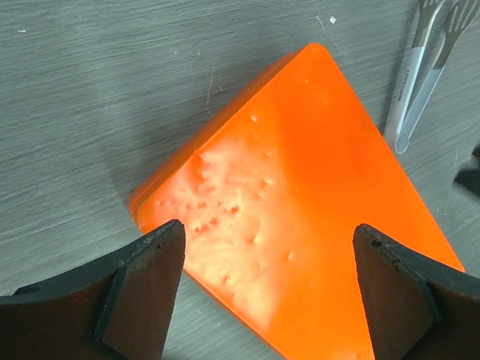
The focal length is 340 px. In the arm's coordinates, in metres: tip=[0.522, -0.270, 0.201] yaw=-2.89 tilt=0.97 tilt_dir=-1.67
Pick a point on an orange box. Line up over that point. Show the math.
Orange box: pixel (286, 173)
Where the gripper would land: (204, 213)
Error right in the image ≈ 0.065 m
Error up in the image ≈ 0.030 m
Image right, in the arm's axes = (cos(yaw), sin(yaw)) = (cos(-2.89), sin(-2.89)) = (-0.969, -0.249)
Image up, in the arm's axes = (-sin(yaw), cos(yaw)) = (0.249, -0.969)
Move = error right × image right + error up × image up = 0.065 × (-0.969, -0.249) + 0.030 × (0.249, -0.969) = (-0.056, -0.045) m
Goal = tip + move = (0.522, -0.270) + (-0.056, -0.045) = (0.466, -0.315) m
Length of the move = √((-0.056)² + (-0.045)²) = 0.072 m
Lined up before the move (within 0.02 m)? 0.072 ≥ 0.02, so no
